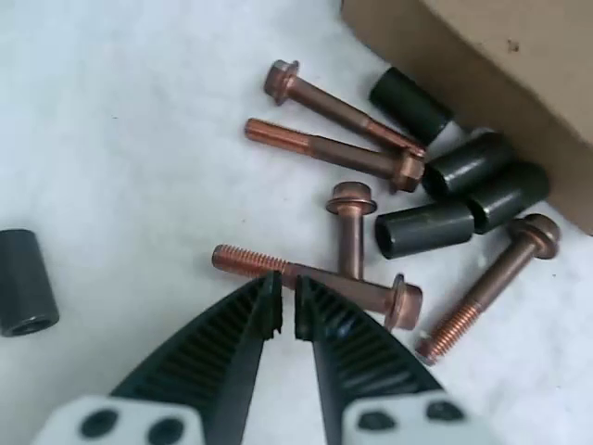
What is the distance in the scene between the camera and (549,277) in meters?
0.188

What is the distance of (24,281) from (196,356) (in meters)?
0.096

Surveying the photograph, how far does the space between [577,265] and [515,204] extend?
0.047 m

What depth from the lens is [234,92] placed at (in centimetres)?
20.1

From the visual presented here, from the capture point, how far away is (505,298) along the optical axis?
0.597 feet

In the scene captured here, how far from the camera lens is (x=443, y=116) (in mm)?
186

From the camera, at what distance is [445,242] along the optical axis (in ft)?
0.560

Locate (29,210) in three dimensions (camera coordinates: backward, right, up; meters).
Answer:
(-0.172, -0.114, 0.005)

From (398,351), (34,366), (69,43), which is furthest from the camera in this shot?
(69,43)

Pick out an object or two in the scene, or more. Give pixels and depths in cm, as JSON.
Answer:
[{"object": "box wall", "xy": [482, 65], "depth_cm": 16.8}]

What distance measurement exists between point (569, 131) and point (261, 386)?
0.501ft

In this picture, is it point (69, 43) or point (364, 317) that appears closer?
point (364, 317)

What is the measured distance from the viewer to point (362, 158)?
0.599 ft

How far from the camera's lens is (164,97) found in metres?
0.196

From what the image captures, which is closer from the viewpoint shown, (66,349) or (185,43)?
(66,349)

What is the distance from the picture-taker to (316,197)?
188 mm

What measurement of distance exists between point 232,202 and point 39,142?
87 mm

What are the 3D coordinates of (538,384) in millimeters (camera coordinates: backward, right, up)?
(-172, 95, -66)
